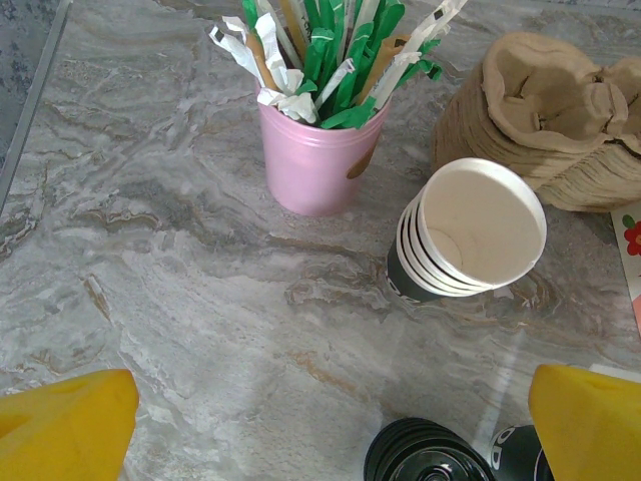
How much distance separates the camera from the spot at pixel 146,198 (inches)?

16.3

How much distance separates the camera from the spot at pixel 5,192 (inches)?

16.0

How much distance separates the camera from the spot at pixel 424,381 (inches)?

14.8

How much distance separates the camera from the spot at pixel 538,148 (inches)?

11.6

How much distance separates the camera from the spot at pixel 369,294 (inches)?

15.7

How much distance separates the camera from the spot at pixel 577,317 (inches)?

16.0

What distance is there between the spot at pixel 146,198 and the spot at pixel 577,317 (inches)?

18.5

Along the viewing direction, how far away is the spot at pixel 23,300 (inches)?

14.7

